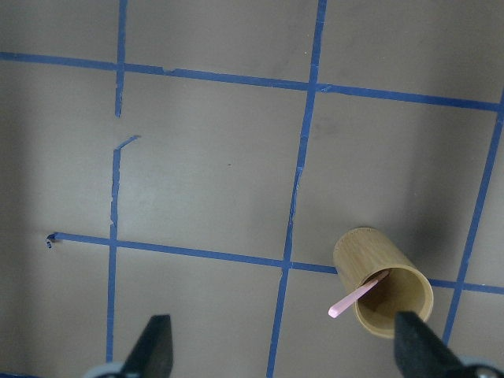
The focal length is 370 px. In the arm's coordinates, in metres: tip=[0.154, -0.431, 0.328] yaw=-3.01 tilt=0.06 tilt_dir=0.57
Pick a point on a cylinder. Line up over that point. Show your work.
Cylinder: pixel (365, 252)
Spot straight below the gripper: (276, 198)
Error right in the image ≈ 0.097 m
Error up in the image ≈ -0.049 m
Image right, in the arm's axes = (cos(yaw), sin(yaw)) = (cos(-3.01), sin(-3.01)) = (-0.991, -0.131)
Image up, in the arm's axes = (-sin(yaw), cos(yaw)) = (0.131, -0.991)
Move = error right · image right + error up · image up = 0.097 · (-0.991, -0.131) + (-0.049) · (0.131, -0.991) = (-0.103, 0.036) m
Target = tip + move = (0.154, -0.431) + (-0.103, 0.036) = (0.051, -0.395) m
Distance to move = √((-0.103)² + 0.036²) = 0.109 m
Lined up to begin with (within 0.02 m)? 0.109 ≥ 0.02, so no
